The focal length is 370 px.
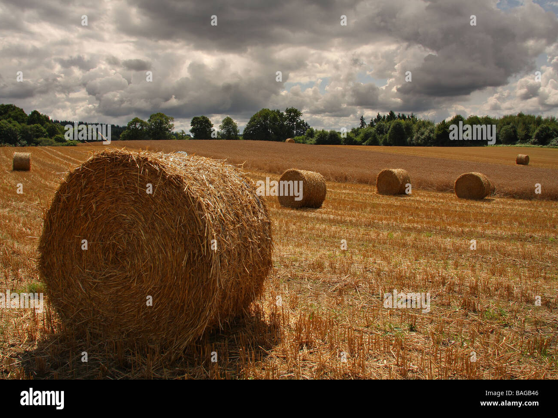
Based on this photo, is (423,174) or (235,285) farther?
(423,174)

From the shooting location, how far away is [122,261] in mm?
4315

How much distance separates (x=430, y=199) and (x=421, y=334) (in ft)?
46.9

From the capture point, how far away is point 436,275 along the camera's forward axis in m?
6.46

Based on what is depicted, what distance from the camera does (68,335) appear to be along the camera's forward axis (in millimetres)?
4358

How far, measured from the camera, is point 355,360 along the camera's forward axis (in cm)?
379

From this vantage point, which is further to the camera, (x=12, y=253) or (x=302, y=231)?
(x=302, y=231)

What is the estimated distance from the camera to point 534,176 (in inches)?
970

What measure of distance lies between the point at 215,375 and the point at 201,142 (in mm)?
59887

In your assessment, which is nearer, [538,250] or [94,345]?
[94,345]

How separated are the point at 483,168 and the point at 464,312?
28314 mm

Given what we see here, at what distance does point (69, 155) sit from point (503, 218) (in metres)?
34.4

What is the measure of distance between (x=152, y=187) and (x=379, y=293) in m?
3.66

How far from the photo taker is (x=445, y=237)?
31.2ft

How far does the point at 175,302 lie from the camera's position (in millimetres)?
4083

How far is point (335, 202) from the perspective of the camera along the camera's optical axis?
51.3 feet

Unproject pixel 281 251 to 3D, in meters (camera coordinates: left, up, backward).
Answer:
(-0.06, -0.89, -7.89)

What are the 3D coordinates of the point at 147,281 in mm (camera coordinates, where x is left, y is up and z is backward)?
(1460, -808, -4177)

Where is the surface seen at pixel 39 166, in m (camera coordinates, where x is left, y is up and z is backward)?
(15.80, 2.79, -24.71)

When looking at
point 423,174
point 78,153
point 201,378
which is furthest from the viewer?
point 78,153

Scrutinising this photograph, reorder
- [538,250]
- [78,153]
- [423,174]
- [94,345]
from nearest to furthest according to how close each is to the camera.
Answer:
1. [94,345]
2. [538,250]
3. [423,174]
4. [78,153]

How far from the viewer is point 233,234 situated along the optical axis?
4.29m

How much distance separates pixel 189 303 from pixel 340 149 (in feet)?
142
